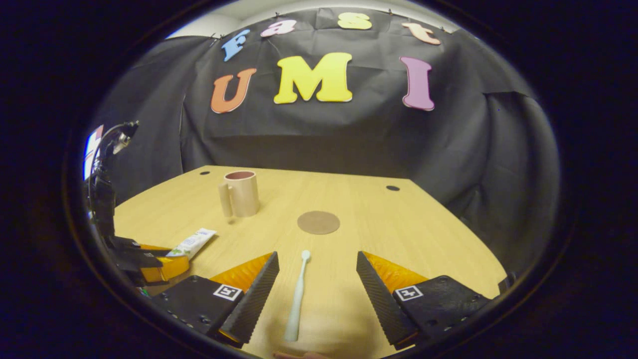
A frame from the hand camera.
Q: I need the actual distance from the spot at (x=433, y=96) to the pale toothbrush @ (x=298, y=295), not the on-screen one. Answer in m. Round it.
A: About 0.84 m
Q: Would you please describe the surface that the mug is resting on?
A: The mug is resting on a light wooden tabletop.
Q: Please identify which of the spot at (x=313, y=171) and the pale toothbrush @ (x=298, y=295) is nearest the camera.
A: The pale toothbrush @ (x=298, y=295)
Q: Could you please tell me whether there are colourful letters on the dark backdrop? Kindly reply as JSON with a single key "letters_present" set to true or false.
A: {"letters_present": true}
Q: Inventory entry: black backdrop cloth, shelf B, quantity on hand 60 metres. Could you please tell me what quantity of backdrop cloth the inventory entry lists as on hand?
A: The entry lists 60 metres of backdrop cloth on hand.
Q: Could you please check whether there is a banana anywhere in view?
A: No, there isn't.
